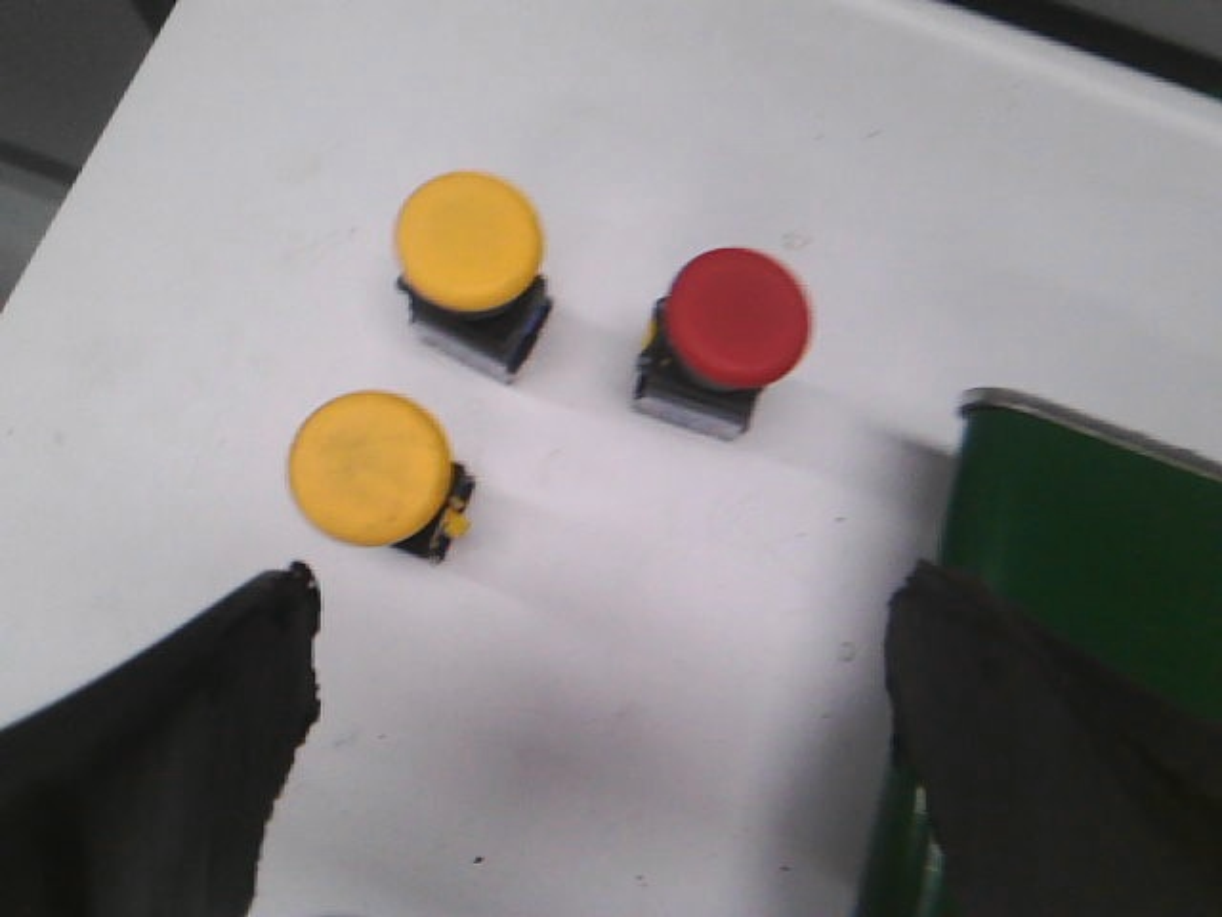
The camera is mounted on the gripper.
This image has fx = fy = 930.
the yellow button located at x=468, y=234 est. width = 1.4 inches.
